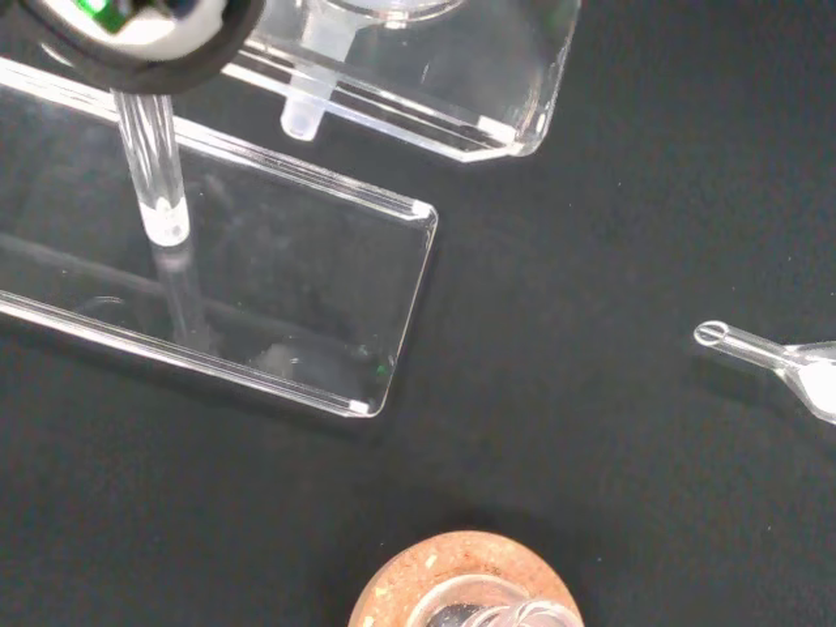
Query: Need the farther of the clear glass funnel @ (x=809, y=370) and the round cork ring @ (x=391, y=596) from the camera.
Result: The clear glass funnel
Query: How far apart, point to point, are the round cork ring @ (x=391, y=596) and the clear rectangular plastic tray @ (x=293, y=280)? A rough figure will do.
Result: 13 centimeters
